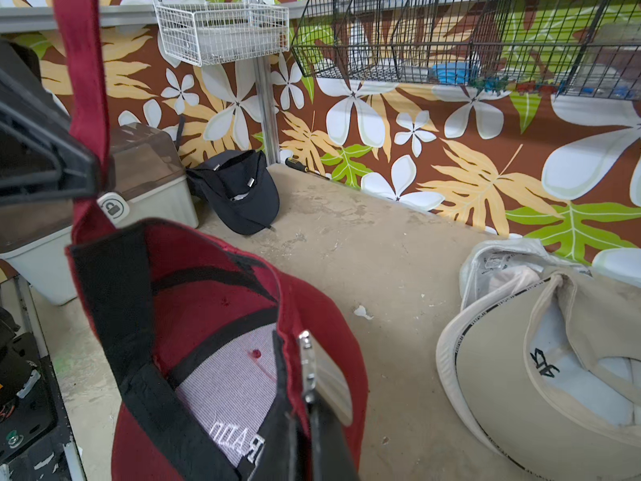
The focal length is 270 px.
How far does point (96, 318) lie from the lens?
0.14 m

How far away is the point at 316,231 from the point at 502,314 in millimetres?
383

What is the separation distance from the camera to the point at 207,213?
0.70 meters

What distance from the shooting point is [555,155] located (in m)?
0.51

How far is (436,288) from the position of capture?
48.6 cm

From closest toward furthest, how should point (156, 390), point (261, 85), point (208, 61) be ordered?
point (156, 390) → point (208, 61) → point (261, 85)

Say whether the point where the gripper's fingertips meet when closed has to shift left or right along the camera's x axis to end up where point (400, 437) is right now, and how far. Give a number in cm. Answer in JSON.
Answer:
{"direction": "right", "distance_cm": 9.8}

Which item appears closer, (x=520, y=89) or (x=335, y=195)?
(x=520, y=89)

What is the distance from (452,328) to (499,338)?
0.177 ft

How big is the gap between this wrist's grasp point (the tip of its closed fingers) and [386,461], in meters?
0.28

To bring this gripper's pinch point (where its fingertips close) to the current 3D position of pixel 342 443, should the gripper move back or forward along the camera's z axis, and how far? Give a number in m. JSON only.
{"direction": "back", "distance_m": 0.029}

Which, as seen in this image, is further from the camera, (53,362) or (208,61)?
(208,61)

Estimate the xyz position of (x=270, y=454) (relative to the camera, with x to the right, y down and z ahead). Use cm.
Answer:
(-1.2, 4.6, 6.2)

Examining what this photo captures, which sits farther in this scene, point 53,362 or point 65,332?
point 65,332

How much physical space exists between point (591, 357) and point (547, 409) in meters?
0.09

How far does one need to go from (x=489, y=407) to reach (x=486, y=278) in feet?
0.52

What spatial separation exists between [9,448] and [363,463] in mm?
420

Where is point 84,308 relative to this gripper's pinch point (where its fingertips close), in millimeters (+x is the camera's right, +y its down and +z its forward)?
(-122, -16, 42)

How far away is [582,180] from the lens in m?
0.50

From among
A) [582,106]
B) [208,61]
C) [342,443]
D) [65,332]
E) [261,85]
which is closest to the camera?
[342,443]

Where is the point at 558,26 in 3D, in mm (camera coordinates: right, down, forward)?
(351, -296, 428)

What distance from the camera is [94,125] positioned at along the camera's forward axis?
9.2 centimetres

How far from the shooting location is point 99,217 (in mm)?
117

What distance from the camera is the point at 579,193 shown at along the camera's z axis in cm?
51.0

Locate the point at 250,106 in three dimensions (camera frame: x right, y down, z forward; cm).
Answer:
(-22.6, -39.7, 84.1)

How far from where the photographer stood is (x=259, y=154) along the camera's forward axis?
2.206 feet

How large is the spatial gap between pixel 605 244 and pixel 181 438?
70.3 centimetres
